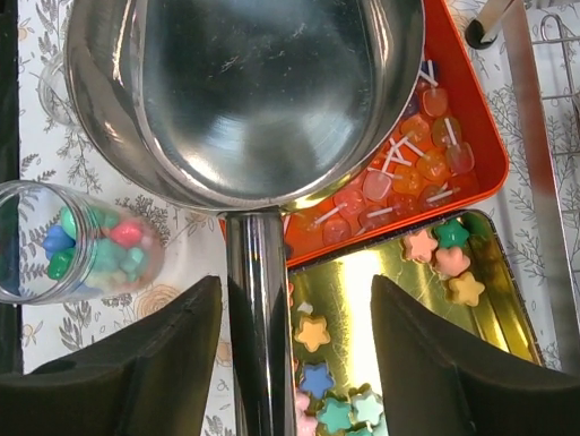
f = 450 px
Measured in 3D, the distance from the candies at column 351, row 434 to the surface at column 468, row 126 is 0.23 m.
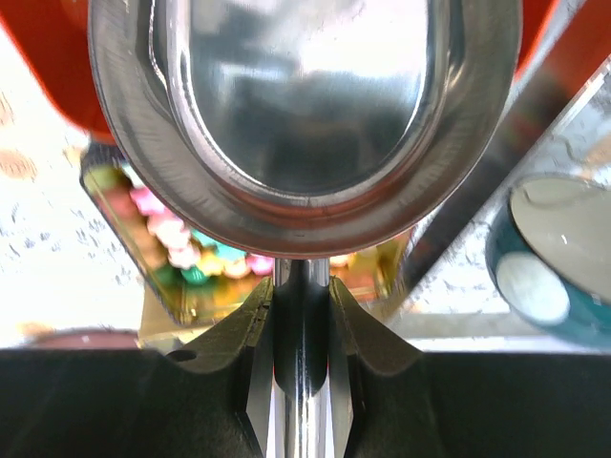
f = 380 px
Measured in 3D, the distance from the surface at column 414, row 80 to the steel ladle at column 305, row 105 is 0.03 m.
